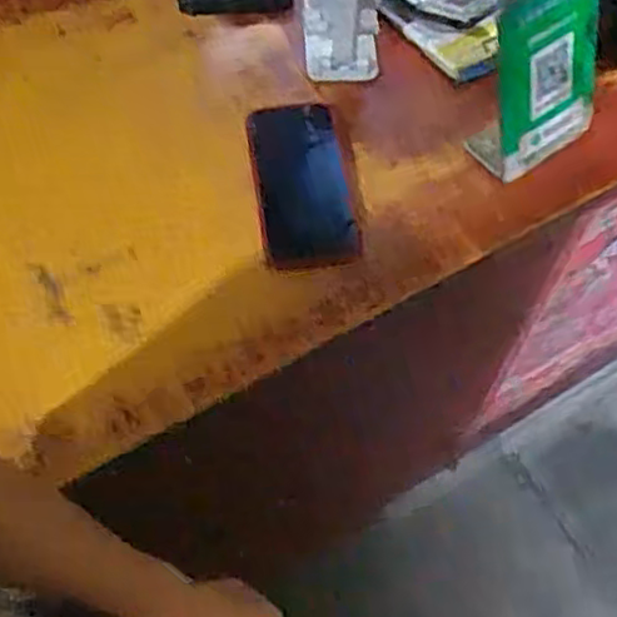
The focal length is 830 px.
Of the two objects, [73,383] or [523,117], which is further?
[523,117]

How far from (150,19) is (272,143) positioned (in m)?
0.188

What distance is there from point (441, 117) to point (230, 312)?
27.8 cm

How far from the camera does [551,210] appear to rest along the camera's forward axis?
2.312ft

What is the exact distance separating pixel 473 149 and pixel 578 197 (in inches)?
3.98

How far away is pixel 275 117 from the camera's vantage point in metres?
0.741

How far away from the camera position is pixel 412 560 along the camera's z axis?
1.318m

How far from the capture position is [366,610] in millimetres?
1311

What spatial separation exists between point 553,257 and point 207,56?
39.1cm

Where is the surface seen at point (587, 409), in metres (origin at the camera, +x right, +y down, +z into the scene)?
(0.548, 0.198, 1.612)

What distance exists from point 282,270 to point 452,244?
14.2 cm

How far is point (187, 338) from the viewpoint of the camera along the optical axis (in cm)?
63.2

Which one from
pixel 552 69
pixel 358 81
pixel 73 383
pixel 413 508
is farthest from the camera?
pixel 413 508

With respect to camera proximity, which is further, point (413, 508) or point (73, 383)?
point (413, 508)

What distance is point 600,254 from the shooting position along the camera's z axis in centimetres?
91.8

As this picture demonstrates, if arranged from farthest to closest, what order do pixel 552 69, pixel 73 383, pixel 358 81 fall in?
pixel 358 81, pixel 552 69, pixel 73 383

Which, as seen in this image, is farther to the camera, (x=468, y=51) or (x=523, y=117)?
(x=468, y=51)

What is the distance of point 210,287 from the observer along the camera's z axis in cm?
65.0

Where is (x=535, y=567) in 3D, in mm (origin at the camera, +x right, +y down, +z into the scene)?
(372, 425, 1358)

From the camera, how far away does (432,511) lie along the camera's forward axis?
4.485 feet

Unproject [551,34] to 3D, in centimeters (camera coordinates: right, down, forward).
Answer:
(19.2, -21.7, 64.3)

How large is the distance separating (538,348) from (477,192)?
0.437m

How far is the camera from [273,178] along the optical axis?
74.1cm
